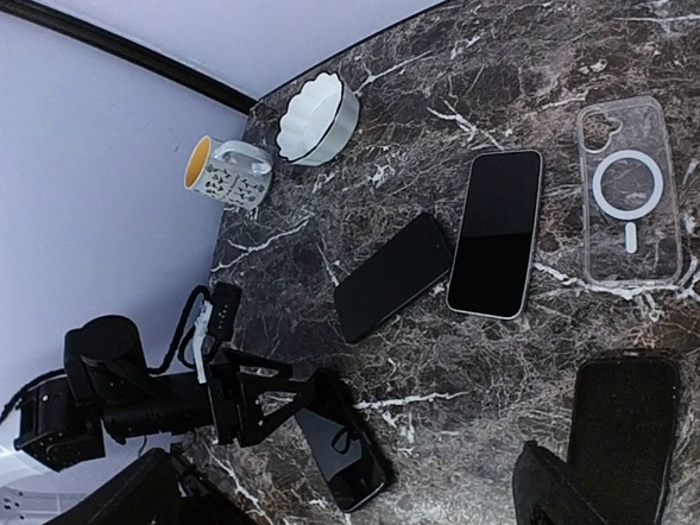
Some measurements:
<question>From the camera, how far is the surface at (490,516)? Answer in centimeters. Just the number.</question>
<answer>26.6</answer>
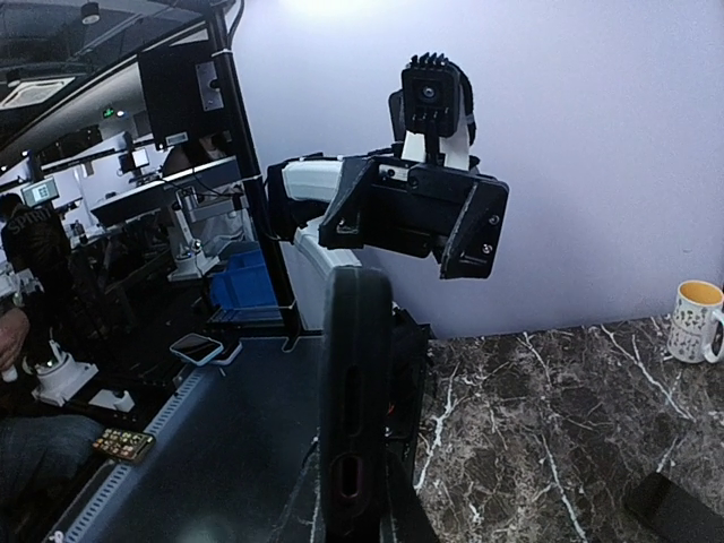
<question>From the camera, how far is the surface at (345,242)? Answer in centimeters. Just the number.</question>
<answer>26.3</answer>
